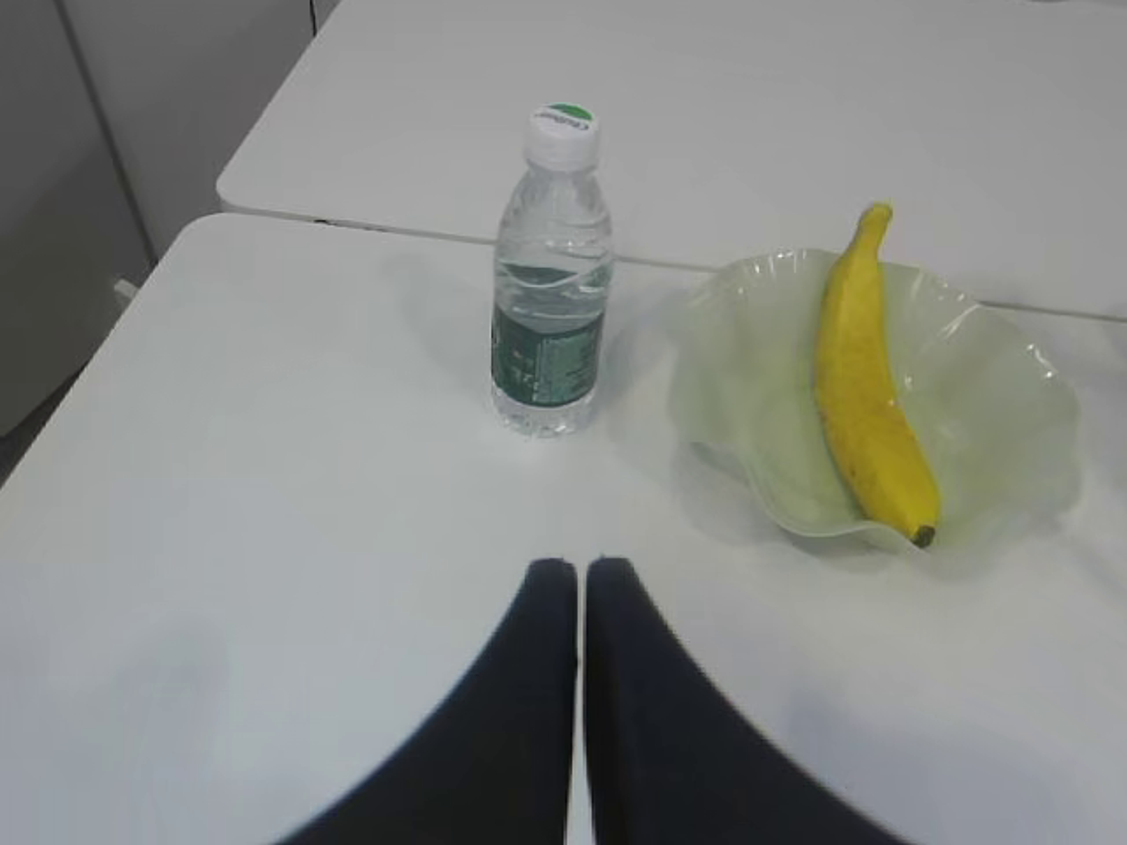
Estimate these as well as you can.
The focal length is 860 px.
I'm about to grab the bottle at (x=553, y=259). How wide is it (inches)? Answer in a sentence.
The physical width of the bottle at (x=553, y=259) comes out to 2.2 in.

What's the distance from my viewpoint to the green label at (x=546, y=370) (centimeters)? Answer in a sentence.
The green label at (x=546, y=370) is at a depth of 42.8 cm.

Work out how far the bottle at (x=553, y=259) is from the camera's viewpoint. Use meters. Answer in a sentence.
The distance between the lens and the bottle at (x=553, y=259) is 0.391 m.

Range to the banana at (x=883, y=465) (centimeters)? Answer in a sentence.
The distance between the lens and the banana at (x=883, y=465) is 42.3 cm.

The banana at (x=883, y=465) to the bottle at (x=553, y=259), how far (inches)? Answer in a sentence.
A straight line from the banana at (x=883, y=465) to the bottle at (x=553, y=259) would be 7.4 in long.

